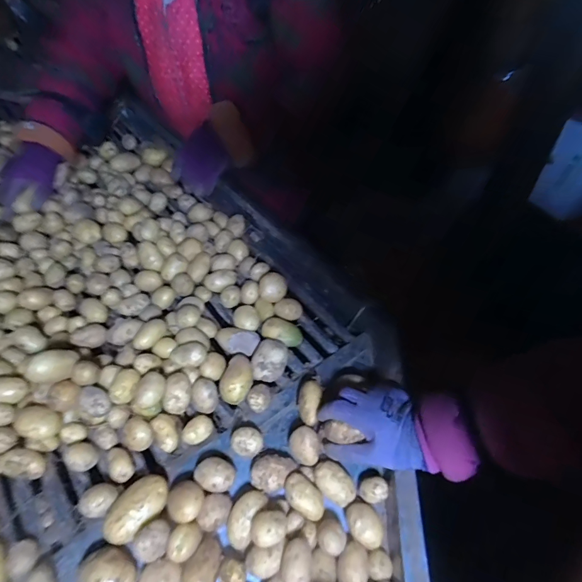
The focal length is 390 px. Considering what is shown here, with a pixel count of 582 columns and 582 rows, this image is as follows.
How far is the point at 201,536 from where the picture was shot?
0.426 meters

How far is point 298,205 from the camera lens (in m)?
1.011

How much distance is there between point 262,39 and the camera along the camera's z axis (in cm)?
62.3

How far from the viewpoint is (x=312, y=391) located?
50.6cm

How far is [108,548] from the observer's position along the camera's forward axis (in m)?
0.412

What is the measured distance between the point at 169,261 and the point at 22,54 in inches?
49.65

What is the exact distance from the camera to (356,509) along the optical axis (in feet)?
1.456

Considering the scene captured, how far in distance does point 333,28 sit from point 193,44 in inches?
9.09

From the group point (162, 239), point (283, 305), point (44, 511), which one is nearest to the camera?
point (44, 511)

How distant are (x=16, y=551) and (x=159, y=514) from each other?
0.504ft

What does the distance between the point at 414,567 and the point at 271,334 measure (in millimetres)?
326

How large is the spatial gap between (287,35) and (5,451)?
0.719 metres

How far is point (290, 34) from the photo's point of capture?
63.5cm

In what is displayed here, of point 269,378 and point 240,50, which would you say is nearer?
point 269,378

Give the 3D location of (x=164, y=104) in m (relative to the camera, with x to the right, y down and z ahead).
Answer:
(-0.244, -0.361, 0.753)

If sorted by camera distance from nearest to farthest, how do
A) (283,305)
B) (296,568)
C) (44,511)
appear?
(296,568) → (44,511) → (283,305)

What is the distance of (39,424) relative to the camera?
471 millimetres

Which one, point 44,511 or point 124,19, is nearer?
point 44,511

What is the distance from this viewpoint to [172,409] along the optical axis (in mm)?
507

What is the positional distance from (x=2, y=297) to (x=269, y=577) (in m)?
0.552

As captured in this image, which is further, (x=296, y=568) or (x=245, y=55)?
(x=245, y=55)

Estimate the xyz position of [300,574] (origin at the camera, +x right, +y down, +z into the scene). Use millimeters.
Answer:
(9, 279, 384)

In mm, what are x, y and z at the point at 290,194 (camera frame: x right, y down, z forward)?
(-2, -243, 987)
